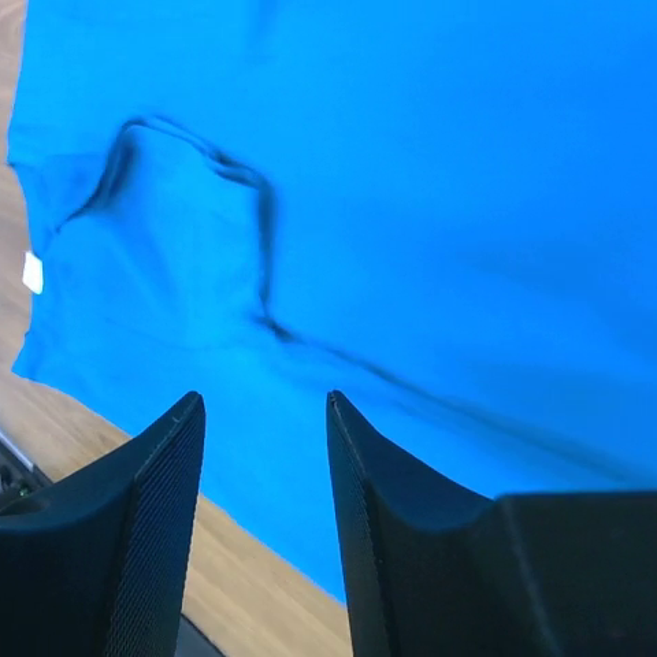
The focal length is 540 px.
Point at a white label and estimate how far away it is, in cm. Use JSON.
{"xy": [32, 274], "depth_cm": 41.9}
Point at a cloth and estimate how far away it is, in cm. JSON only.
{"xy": [440, 212], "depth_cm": 19.4}
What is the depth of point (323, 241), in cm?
23.1
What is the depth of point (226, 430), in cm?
31.1
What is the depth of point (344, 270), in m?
0.228
